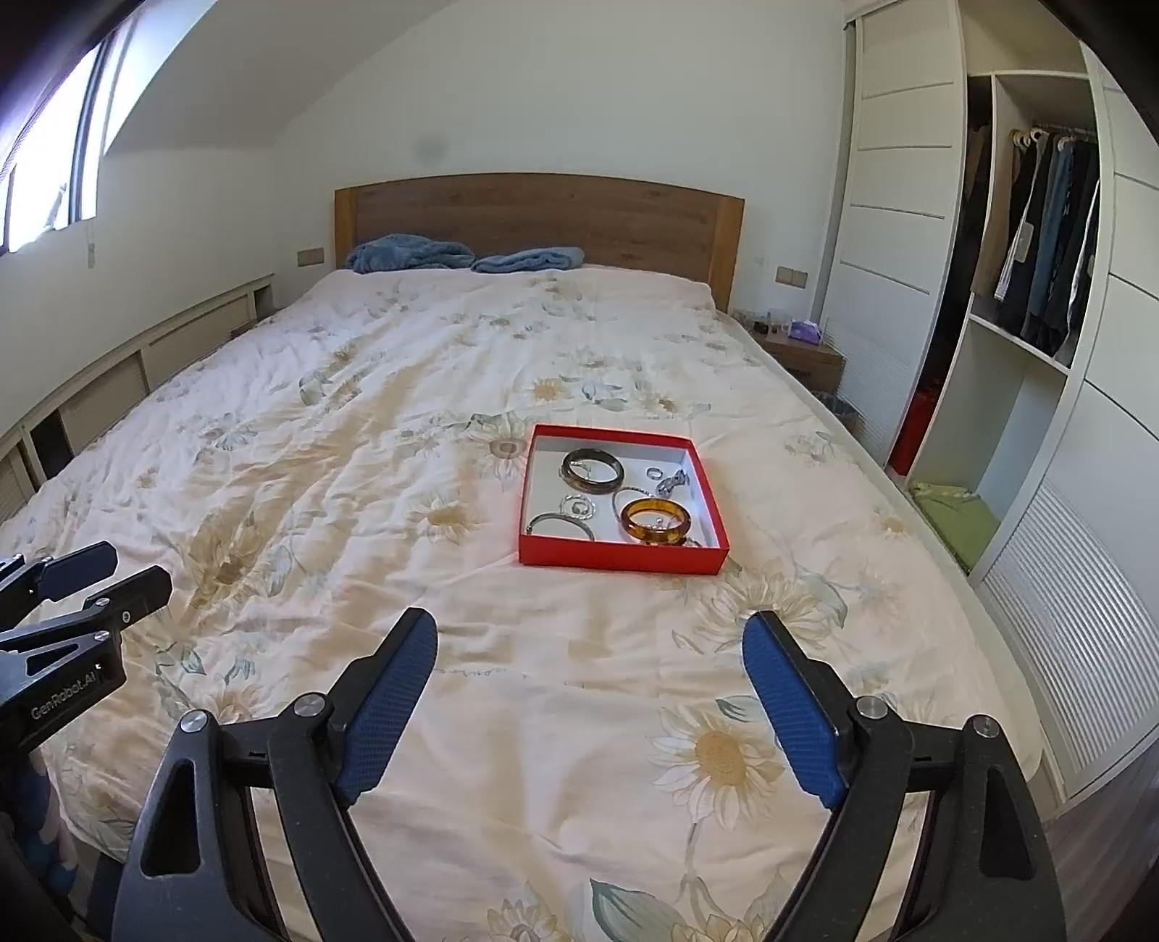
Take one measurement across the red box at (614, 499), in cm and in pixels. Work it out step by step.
Real size ~ 22.1 cm
Opposite edges: (523, 493), (716, 506)
Apparent size = sqrt((716 - 523)**2 + (506 - 493)**2) = 193 px
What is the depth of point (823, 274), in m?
1.794
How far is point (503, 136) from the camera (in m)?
1.460
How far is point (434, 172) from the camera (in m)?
1.530
